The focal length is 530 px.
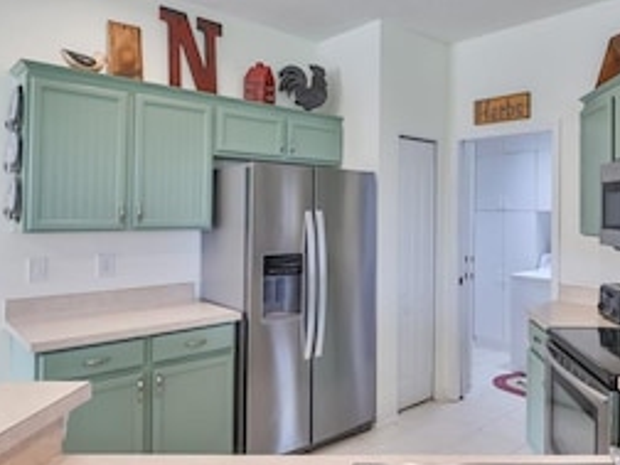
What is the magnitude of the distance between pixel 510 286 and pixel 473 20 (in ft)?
9.13

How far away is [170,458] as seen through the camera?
1.29 m

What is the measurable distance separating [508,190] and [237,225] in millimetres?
3238

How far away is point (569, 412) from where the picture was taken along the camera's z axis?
199 centimetres

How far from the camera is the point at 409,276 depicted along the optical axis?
3.77 m

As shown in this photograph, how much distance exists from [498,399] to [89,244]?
303 centimetres

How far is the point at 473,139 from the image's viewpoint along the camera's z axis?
12.5 ft

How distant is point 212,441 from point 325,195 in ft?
4.84

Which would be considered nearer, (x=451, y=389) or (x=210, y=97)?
(x=210, y=97)

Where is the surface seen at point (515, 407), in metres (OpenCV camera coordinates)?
(1.58, 1.30, 3.76)

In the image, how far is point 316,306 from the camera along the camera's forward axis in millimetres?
3183

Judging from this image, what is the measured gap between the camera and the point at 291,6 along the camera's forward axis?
3334 mm

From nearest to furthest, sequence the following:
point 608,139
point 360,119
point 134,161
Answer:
point 608,139, point 134,161, point 360,119

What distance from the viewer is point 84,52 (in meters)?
3.15

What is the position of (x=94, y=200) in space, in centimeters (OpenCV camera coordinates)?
(-104, -18, 296)

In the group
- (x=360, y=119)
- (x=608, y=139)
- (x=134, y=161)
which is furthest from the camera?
(x=360, y=119)

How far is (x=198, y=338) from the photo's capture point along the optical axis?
293 centimetres

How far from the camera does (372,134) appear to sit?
3583 mm

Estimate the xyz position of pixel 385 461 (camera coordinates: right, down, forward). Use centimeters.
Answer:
(18, 50, 117)

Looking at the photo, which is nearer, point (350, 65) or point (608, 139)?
point (608, 139)

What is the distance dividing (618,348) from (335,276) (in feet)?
5.54

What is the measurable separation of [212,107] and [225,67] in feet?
1.62

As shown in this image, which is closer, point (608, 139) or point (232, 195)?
point (608, 139)
